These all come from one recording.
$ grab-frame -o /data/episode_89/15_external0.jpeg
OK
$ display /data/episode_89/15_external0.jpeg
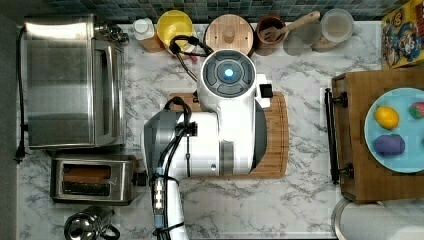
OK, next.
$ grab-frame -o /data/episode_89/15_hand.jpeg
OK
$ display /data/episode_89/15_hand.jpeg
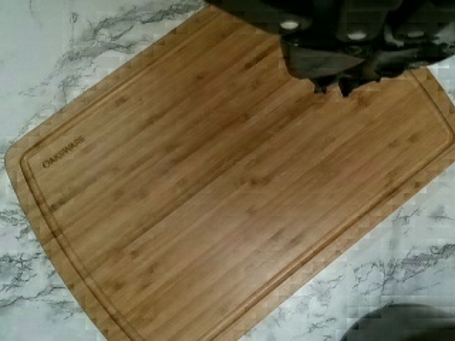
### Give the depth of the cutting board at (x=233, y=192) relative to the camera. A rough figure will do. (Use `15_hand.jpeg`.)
0.44 meters

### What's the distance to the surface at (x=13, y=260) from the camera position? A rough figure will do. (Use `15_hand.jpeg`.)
0.45 meters

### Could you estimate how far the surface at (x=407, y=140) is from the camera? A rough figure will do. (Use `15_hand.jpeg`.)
0.44 meters

